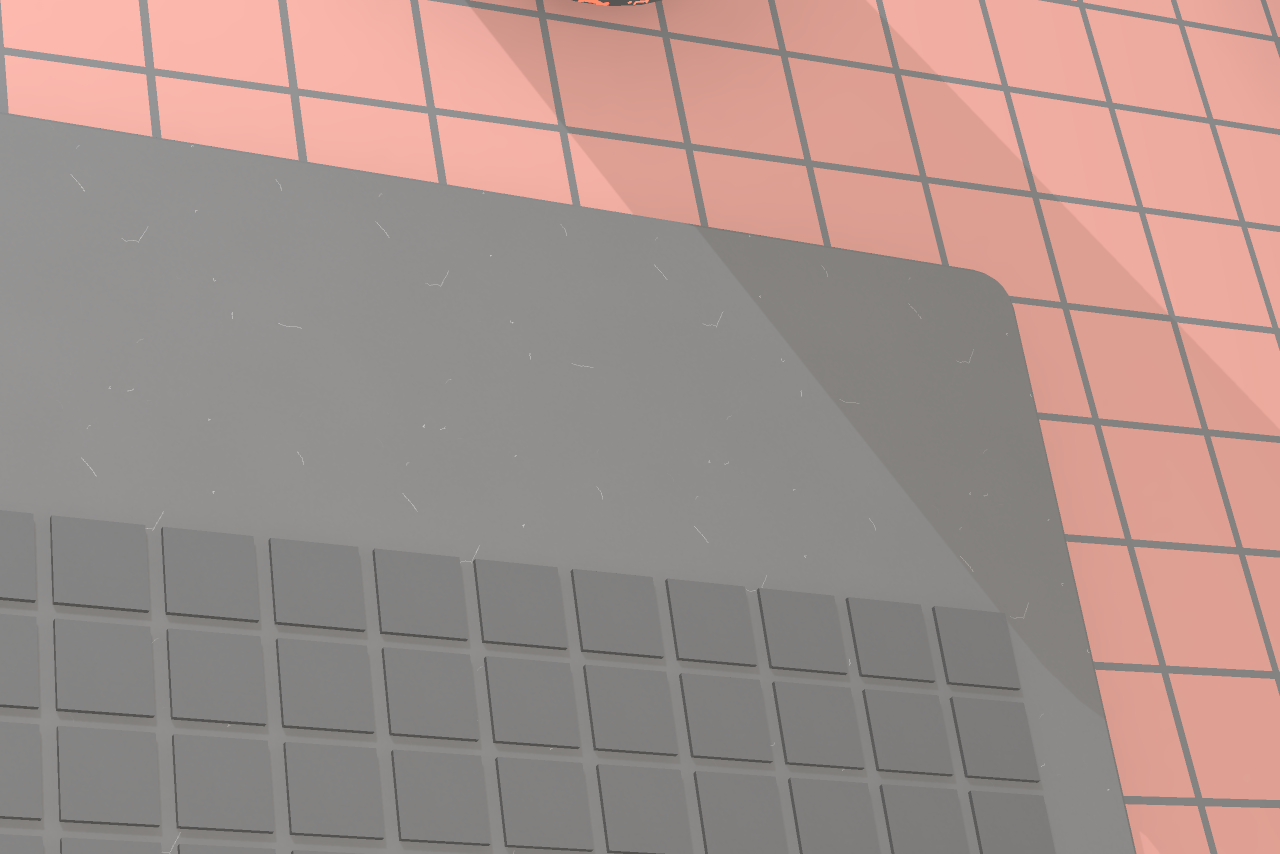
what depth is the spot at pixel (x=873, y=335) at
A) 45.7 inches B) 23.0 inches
B
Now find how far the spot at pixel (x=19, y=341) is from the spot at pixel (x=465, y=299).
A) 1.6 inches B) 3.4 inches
B
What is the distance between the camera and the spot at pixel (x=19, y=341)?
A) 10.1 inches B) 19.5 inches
B
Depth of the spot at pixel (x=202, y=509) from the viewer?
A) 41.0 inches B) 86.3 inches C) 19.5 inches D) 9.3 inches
C
